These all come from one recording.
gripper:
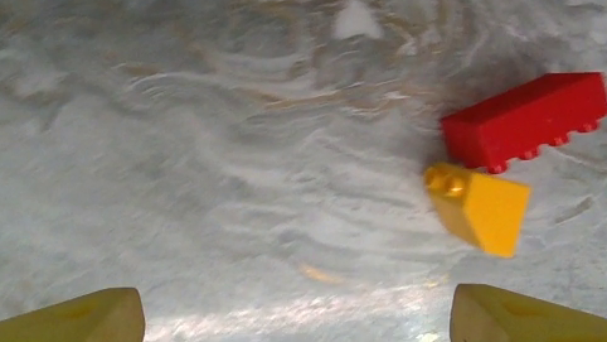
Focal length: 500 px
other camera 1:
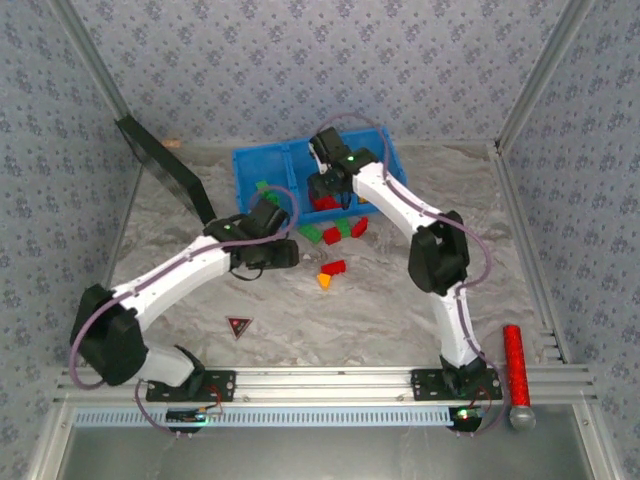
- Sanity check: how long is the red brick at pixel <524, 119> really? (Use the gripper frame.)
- Around 2.8 in
